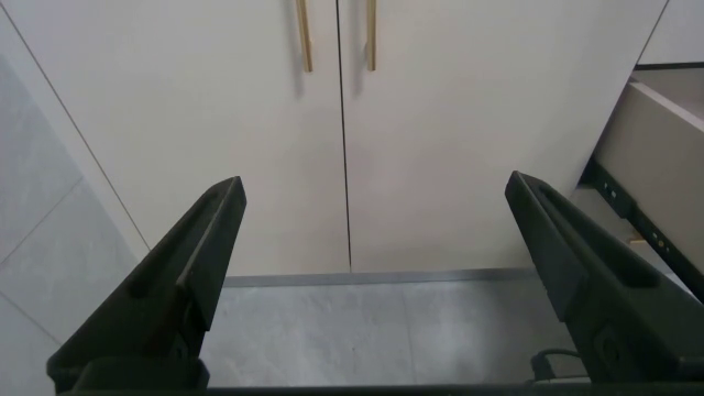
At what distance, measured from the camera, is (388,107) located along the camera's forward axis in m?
0.534

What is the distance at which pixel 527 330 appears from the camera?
80.1cm

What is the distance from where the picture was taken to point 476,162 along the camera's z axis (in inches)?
23.82

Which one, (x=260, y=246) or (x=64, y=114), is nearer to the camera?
(x=64, y=114)

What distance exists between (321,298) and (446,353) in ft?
1.053

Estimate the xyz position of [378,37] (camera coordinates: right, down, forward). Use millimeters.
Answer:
(37, -216, 466)

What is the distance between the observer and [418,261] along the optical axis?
78.8 centimetres

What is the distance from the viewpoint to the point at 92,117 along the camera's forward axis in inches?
21.13

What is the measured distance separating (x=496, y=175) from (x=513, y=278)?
0.408 m

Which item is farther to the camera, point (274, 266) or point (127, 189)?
point (274, 266)

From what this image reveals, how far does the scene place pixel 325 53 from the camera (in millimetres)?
479

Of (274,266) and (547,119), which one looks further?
(274,266)

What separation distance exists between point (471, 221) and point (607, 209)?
257mm

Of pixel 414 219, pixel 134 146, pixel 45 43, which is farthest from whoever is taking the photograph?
pixel 414 219

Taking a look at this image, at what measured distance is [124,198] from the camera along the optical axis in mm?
646

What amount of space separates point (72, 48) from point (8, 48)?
8.4 cm

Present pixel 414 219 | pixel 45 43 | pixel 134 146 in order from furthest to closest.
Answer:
pixel 414 219
pixel 134 146
pixel 45 43

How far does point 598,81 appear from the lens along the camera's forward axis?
510 millimetres

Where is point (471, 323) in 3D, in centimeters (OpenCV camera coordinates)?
(28.0, 28.4, 82.1)

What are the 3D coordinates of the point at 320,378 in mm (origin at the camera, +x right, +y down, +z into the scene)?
(-63, 372, 739)

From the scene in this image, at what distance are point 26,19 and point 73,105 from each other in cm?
11.7

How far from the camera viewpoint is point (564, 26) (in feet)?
1.503

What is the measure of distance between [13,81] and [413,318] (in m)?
0.839
